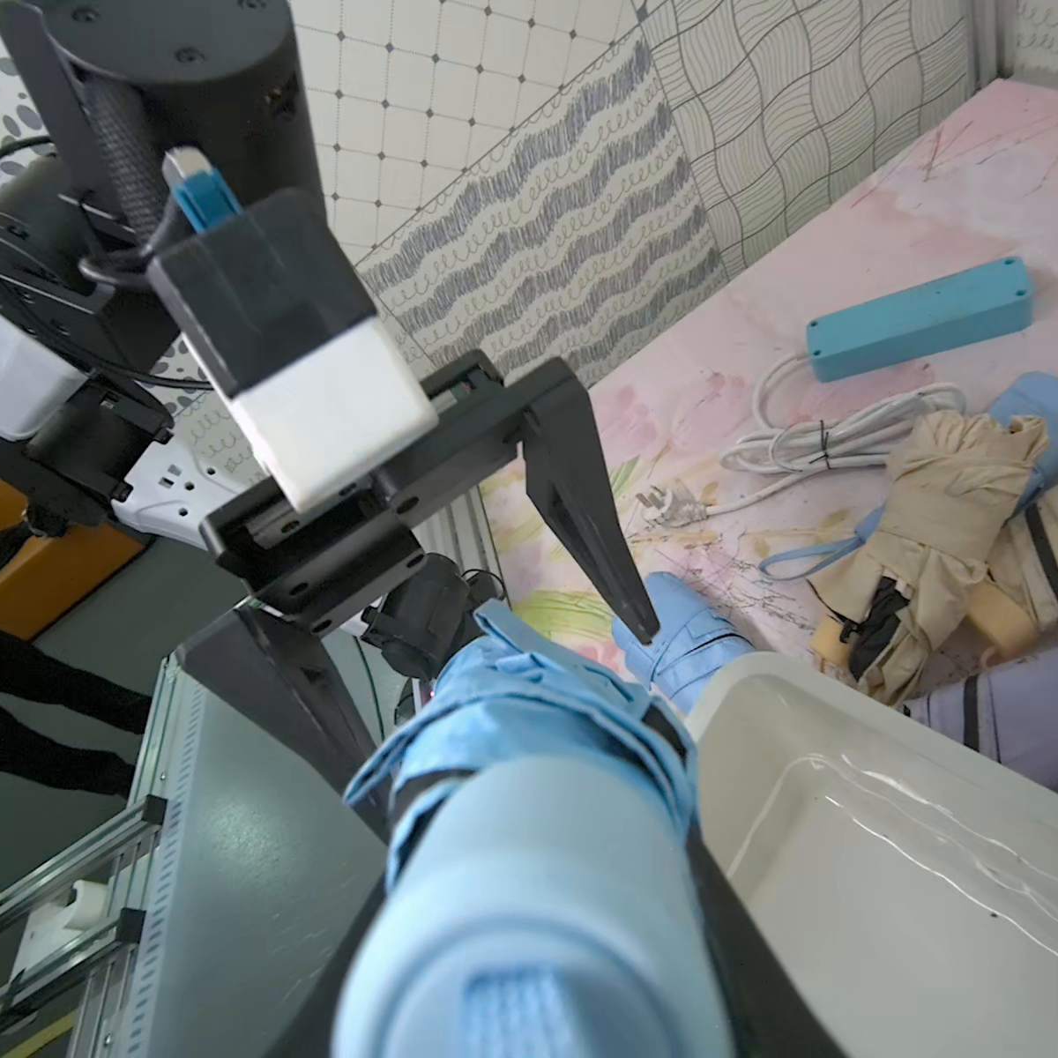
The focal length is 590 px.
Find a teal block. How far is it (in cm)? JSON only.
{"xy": [970, 306], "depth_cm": 47.1}
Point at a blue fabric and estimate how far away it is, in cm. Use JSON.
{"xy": [1040, 394], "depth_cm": 39.5}
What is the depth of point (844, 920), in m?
0.34
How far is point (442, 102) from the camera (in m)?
0.56
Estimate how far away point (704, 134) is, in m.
0.64
